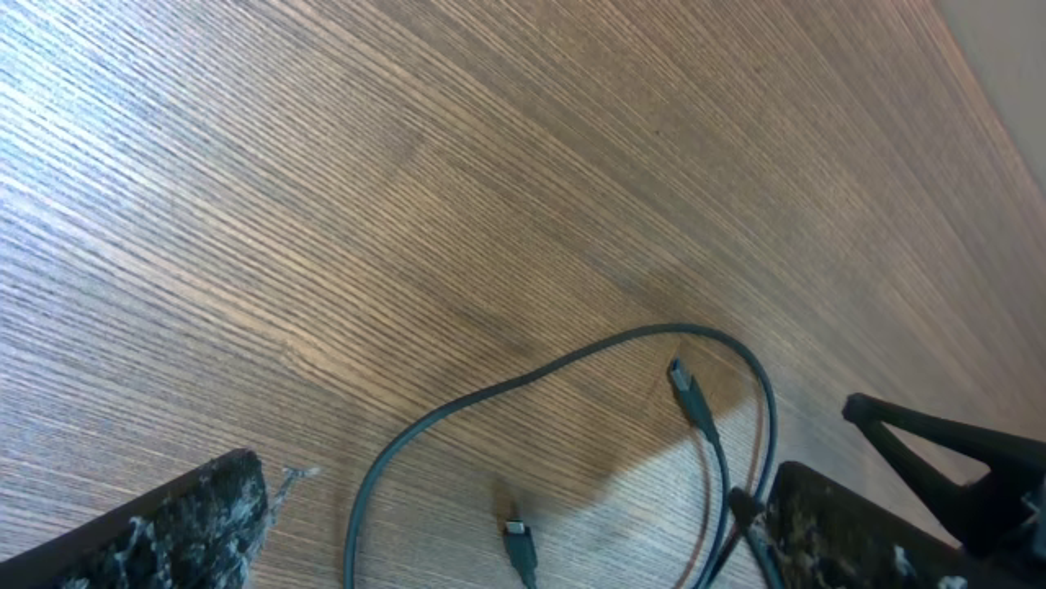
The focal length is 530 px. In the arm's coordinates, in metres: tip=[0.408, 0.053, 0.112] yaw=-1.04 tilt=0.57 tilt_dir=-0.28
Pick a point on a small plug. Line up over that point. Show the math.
Small plug: at (520, 548)
Going straight down, the gripper lands at: (384, 358)
Offset right in the image ≈ 0.061 m
Offset up in the image ≈ -0.094 m
Image right, in the arm's axes = (cos(yaw), sin(yaw)) = (cos(-1.04), sin(-1.04)) = (0.506, -0.862)
Image up, in the arm's axes = (-sin(yaw), cos(yaw)) = (0.862, 0.506)
Move = offset right × image right + offset up × image up = 0.061 × (0.506, -0.862) + (-0.094) × (0.862, 0.506) = (-0.050, -0.100) m
Goal = tip + move = (0.408, 0.053) + (-0.050, -0.100) = (0.358, -0.047) m
Length of the move = √((-0.050)² + (-0.100)²) = 0.112 m
Lined up before the move (within 0.02 m)? 0.112 ≥ 0.02, so no
